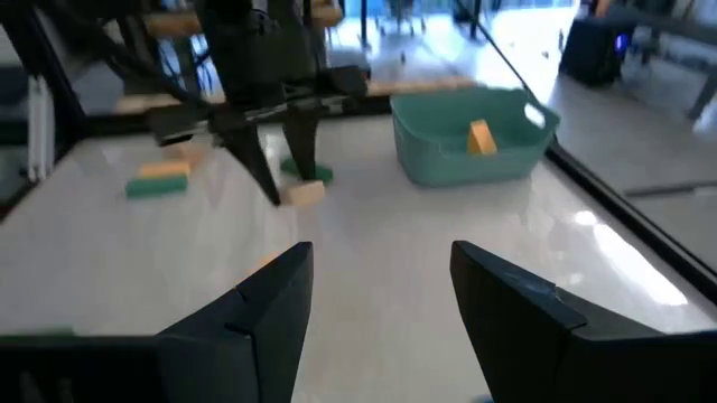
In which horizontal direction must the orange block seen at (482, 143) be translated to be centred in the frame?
left
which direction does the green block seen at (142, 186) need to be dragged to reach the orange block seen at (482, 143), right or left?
right
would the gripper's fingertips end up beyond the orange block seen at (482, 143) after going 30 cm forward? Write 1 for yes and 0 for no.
0
